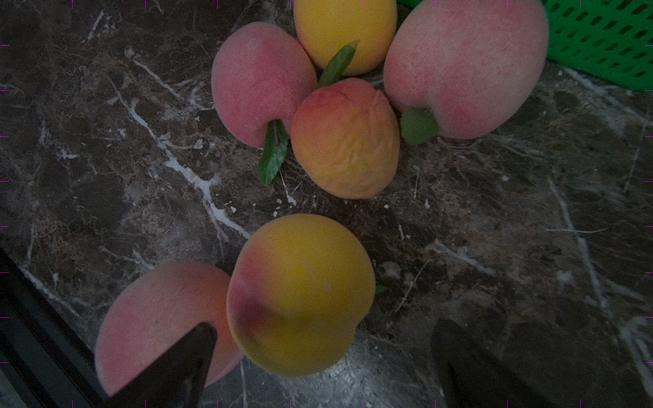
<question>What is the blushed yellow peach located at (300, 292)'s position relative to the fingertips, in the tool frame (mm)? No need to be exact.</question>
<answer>11mm left, 10mm up and 10mm forward</answer>
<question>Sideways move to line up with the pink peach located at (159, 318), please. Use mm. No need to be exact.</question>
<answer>84mm left</answer>
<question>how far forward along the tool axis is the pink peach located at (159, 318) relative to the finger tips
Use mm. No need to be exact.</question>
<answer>15mm</answer>
